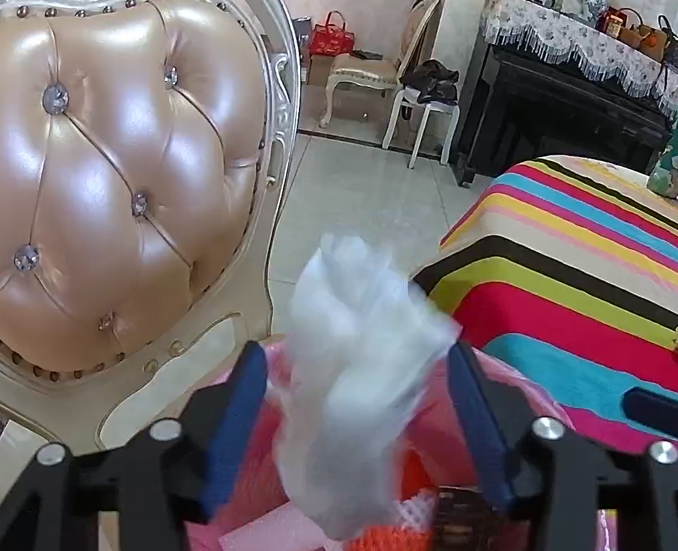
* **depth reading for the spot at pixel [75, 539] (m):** 0.05
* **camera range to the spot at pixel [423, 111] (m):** 2.38
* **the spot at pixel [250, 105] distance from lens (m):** 0.45
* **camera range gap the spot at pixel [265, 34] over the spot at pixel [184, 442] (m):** 0.37
